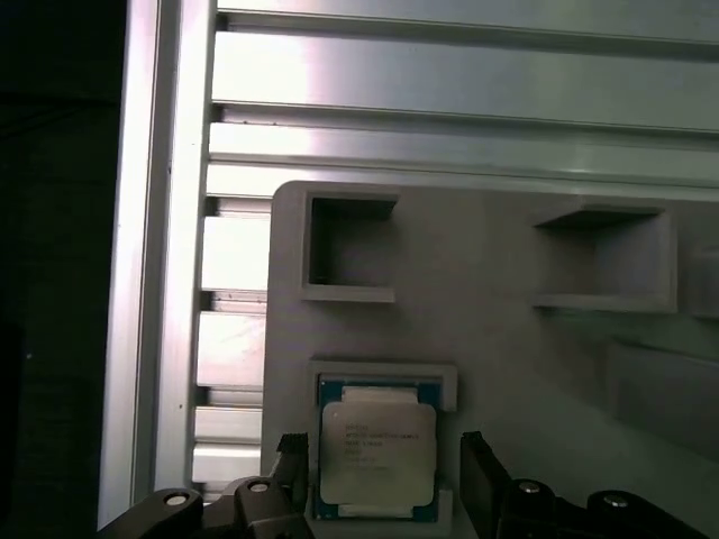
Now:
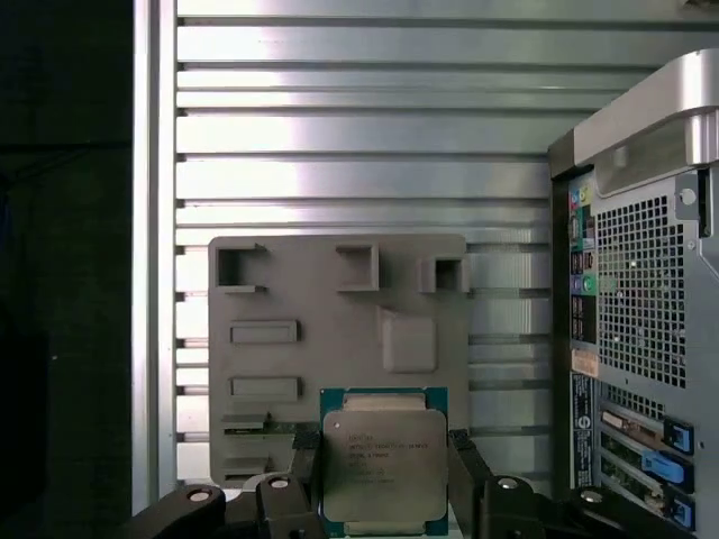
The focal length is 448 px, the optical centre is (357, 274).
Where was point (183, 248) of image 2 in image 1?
[217, 205]
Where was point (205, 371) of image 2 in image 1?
[252, 453]
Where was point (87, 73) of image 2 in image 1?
[84, 18]
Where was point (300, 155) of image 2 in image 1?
[461, 31]
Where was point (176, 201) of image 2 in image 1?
[211, 108]
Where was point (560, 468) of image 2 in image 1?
out of view
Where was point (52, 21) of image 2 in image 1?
out of view
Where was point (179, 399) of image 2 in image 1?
hidden
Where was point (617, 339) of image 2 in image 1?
out of view
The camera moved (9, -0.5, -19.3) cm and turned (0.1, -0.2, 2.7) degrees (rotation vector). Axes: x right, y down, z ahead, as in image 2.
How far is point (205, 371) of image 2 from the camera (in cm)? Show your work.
In image 1: (252, 453)
Lens distortion: small
Corrected for the turn = (252, 453) rotated by (-0.1, 0.2, -2.7) degrees = (262, 458)
Shift in y = 458 − 371 = 87 px
Pixels from centre = 458 − 274 = 184 px
Depth = (focal length × move down − pixels from centre × move ahead) ÷ shift = (448 × (-0.5) − 184 × (-19.3)) ÷ 87 = (-224 − (-3551.2)) ÷ 87 = 3327.2 ÷ 87 = 38.2 cm
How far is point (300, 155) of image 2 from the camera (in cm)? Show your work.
In image 1: (461, 31)
Lens distortion: small
Corrected for the turn = (461, 31) rotated by (-0.1, 0.2, -2.7) degrees = (451, 27)
Shift in x = 451 − 300 = 151 px
Pixels from centre = 451 − 357 = 94 px
Depth = (focal length × move right − pixels from centre × move ahead) ÷ shift = (448 × 9 − 94 × (-19.3)) ÷ 151 = (4032 − (-1814.2)) ÷ 151 = 5846.2 ÷ 151 = 38.7 cm
